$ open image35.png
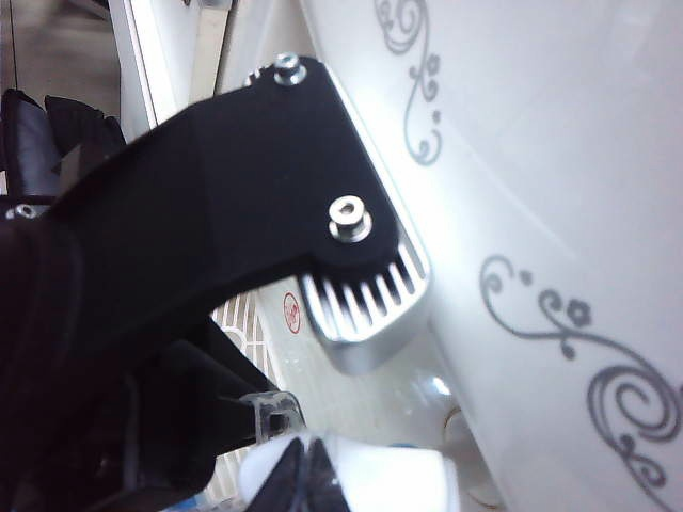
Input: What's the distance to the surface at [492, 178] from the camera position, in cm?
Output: 9.3cm
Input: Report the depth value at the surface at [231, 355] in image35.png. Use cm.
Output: 16.2cm
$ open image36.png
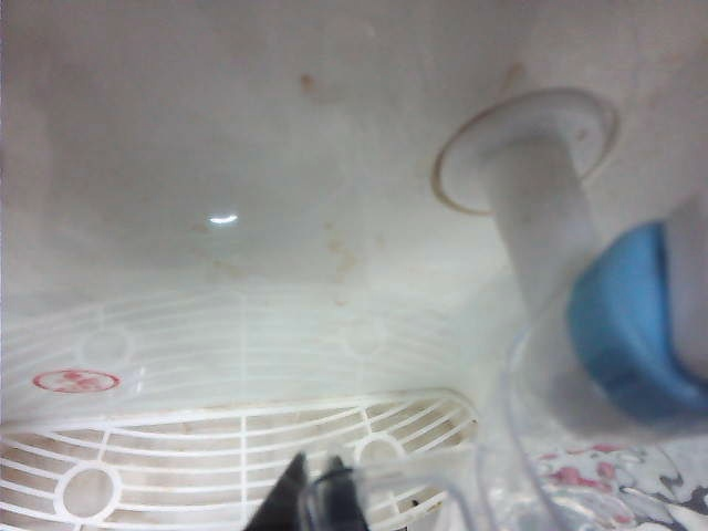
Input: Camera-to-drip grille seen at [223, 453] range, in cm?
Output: 21.9cm
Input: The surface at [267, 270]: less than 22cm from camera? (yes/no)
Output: Yes
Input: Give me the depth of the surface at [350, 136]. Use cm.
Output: 8.4cm
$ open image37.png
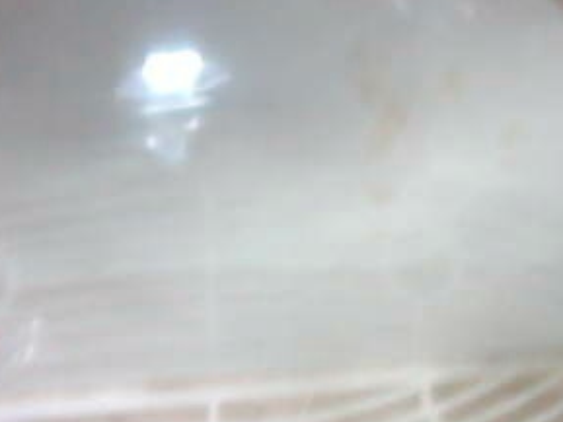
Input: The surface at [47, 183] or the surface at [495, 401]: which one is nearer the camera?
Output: The surface at [47, 183]
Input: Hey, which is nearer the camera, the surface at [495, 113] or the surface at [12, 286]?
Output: The surface at [495, 113]
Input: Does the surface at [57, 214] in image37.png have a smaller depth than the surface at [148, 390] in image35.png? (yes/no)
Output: No
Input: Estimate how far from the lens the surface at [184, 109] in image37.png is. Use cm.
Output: 11.5cm
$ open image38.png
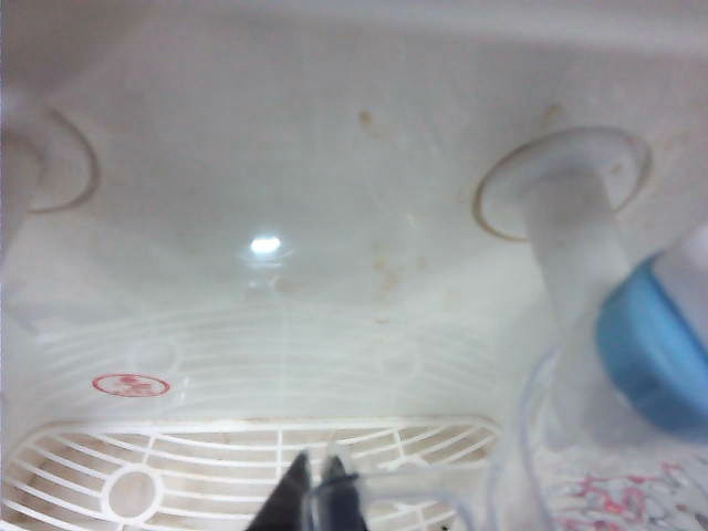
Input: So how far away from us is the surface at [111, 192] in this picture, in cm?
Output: 9.3cm
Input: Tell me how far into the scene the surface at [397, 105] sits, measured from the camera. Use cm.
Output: 8.1cm
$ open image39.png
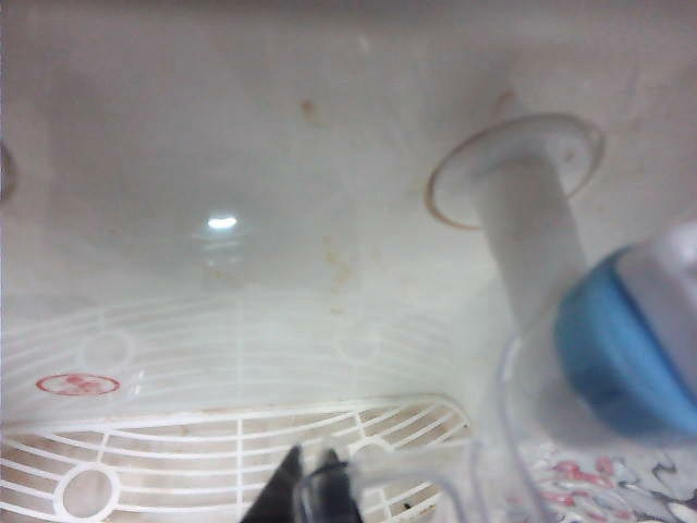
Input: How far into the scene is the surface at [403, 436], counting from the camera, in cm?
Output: 24.4cm
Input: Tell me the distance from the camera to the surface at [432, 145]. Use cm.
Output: 9.0cm
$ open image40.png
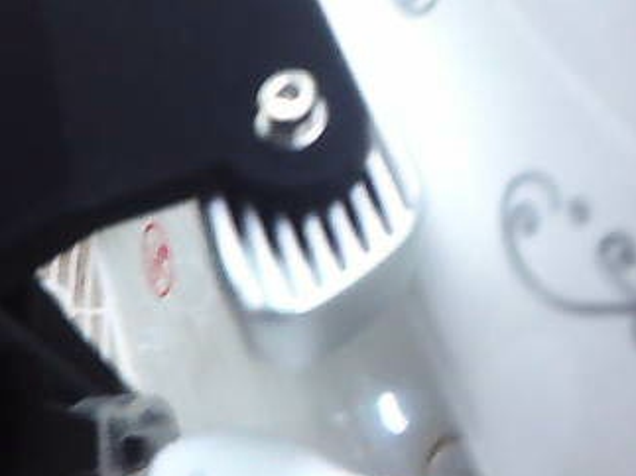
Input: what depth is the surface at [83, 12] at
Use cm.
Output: 9.8cm
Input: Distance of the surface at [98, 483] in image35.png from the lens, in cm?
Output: 10.1cm
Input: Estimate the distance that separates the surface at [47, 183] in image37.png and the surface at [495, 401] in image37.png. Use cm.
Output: 15.2cm
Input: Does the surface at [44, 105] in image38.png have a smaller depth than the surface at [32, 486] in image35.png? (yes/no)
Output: Yes
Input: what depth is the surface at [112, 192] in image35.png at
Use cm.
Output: 10.7cm
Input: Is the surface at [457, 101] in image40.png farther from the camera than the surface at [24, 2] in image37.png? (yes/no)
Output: Yes
